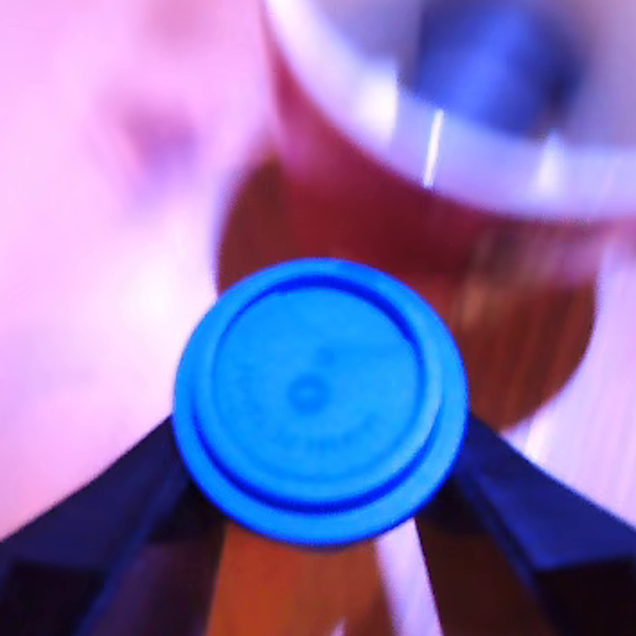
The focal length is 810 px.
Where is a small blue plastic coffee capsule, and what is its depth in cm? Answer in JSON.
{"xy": [322, 401], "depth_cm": 8.8}
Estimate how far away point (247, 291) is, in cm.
9.6
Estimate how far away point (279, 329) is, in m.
0.094
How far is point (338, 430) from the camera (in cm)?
8.5
